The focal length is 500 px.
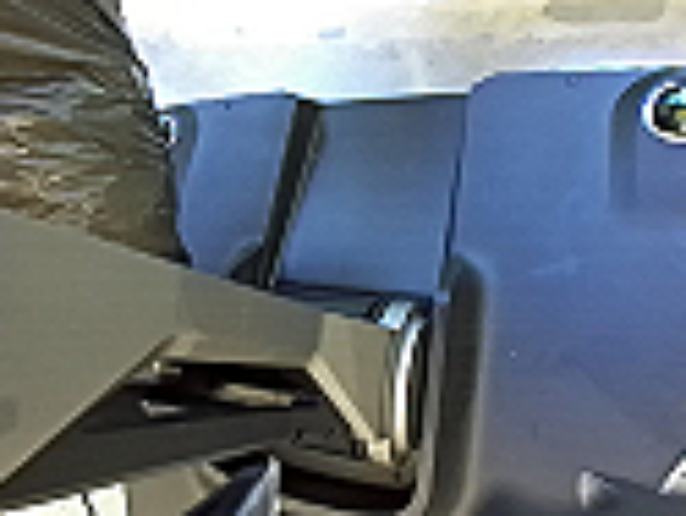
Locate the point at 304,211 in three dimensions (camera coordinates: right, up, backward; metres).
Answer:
(-0.041, 0.050, -0.536)

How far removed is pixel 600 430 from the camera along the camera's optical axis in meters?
0.35

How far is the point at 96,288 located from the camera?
0.16 m

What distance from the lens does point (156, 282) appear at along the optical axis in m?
0.18

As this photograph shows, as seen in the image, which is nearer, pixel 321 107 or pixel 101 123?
pixel 101 123

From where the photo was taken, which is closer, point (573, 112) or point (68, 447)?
point (68, 447)

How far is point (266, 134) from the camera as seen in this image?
554 mm

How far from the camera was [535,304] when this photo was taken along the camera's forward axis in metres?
0.38

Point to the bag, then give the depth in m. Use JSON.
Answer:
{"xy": [41, 112], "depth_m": 0.255}

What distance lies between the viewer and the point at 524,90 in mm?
438

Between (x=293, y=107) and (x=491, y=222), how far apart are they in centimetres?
26.6

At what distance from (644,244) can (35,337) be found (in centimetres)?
39.2

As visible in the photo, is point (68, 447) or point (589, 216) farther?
point (589, 216)

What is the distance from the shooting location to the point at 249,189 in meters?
0.54

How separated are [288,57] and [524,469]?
0.79 meters

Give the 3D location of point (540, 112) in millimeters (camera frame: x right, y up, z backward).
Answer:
(172, 127, -426)

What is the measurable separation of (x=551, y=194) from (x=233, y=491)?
1.228ft

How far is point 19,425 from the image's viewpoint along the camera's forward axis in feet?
0.46
